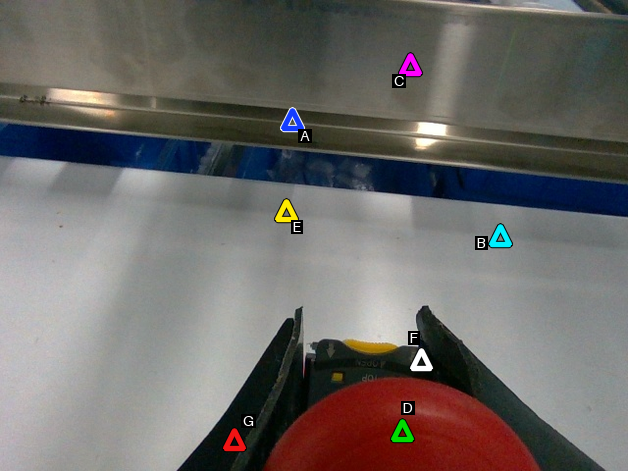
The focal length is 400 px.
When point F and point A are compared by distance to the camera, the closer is point F.
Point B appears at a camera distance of 0.345 metres.
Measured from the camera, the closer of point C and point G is point G.
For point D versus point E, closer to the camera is point D.
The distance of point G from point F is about 0.047 metres.
